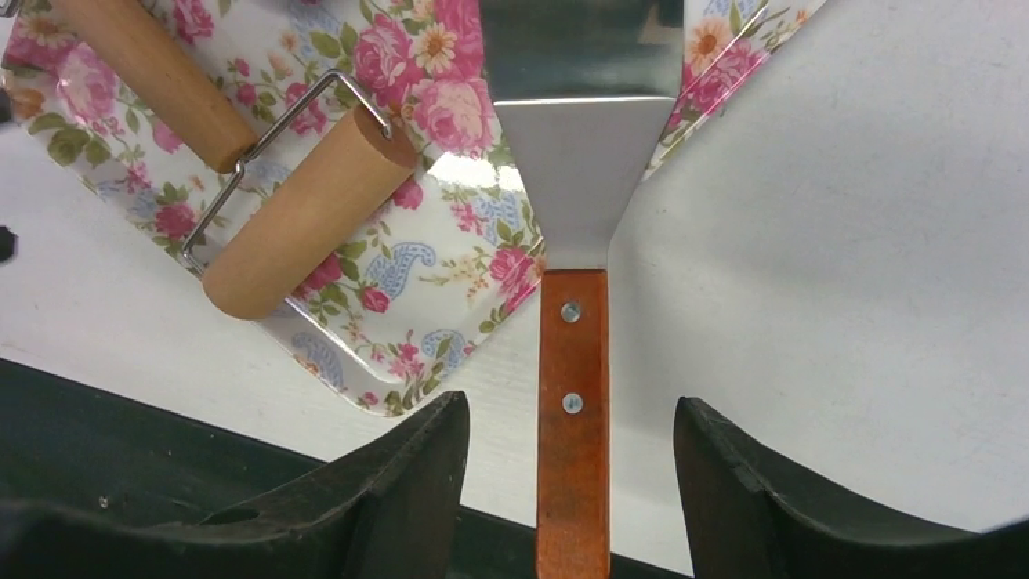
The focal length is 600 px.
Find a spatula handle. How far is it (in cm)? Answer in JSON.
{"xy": [575, 297], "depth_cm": 20.7}
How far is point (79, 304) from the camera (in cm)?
30.5
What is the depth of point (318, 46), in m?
0.227
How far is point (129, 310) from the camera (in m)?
0.301
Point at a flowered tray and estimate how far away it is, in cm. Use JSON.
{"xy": [392, 311], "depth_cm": 27.2}
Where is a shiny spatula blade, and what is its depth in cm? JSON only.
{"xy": [583, 54], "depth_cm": 21.2}
